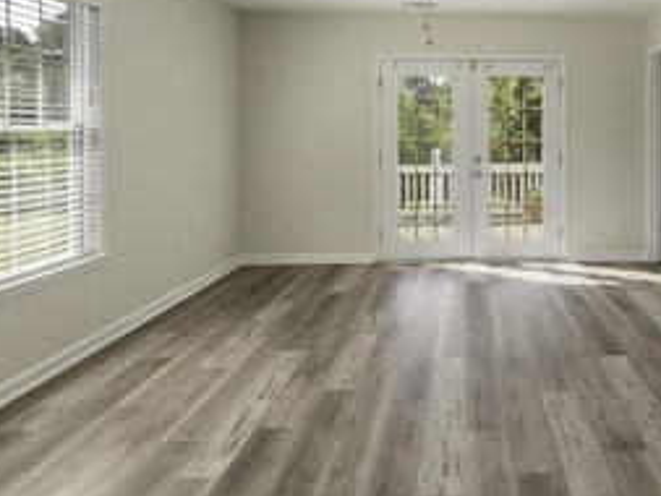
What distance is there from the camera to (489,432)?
2.66 metres

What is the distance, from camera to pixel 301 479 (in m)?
2.51

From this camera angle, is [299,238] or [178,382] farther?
[299,238]

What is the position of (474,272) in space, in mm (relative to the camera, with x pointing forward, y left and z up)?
(5438, -1362, -205)

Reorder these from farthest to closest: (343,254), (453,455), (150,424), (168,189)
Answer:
1. (343,254)
2. (168,189)
3. (150,424)
4. (453,455)

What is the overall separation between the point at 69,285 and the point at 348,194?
2793 mm

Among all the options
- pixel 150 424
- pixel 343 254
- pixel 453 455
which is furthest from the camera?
pixel 343 254

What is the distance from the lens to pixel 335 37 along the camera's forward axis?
226 inches

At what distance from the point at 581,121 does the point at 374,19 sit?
2276 millimetres

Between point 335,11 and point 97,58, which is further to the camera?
point 335,11

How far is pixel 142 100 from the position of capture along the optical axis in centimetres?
435

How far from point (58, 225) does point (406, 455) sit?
7.68ft

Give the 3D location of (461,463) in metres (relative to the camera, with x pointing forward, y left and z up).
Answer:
(2.46, -0.55, -0.82)

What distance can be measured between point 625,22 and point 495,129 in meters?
1.71

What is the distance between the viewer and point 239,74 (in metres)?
5.95

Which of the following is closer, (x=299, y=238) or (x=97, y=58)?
(x=97, y=58)

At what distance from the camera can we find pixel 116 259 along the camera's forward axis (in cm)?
425

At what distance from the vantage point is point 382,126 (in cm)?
583

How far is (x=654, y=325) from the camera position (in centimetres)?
374

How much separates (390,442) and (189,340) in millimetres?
1874

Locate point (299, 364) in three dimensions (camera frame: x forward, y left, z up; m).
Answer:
(3.65, 0.10, -0.61)

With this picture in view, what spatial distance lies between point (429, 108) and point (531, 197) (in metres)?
1.36

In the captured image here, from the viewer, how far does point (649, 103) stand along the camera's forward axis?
16.9 ft
